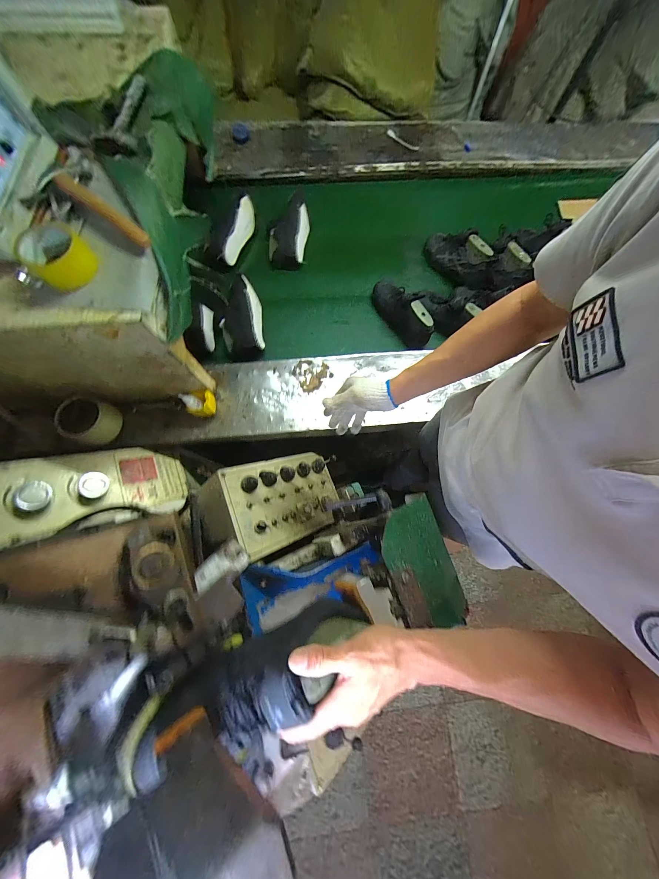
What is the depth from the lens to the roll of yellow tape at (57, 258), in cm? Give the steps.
Edges: (23, 232), (91, 282)
Actual size across the line of sight ≈ 14.1 cm
Apparent size = √((91 - 23)² + (282 - 232)²) = 84 px
Focal length ≈ 280 px
Depth = focal length · actual size / apparent size = 280 · 14.1 / 84 = 47.0 cm
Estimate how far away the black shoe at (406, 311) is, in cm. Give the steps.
Edges: (377, 282), (428, 342)
Actual size across the line of sight ≈ 25.6 cm
Apparent size = √((428 - 377)² + (342 - 282)²) = 79 px
Depth = focal length · actual size / apparent size = 280 · 25.6 / 79 = 90.7 cm
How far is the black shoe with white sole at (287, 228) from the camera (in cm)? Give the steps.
Edges: (299, 194), (281, 270)
Actual size across the line of sight ≈ 27.5 cm
Apparent size = √((299 - 281)² + (270 - 194)²) = 78 px
Depth = focal length · actual size / apparent size = 280 · 27.5 / 78 = 98.7 cm
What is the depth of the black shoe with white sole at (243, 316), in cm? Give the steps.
Edges: (239, 274), (245, 358)
Actual size across the line of sight ≈ 26.4 cm
Apparent size = √((245 - 239)² + (358 - 274)²) = 84 px
Depth = focal length · actual size / apparent size = 280 · 26.4 / 84 = 88.0 cm
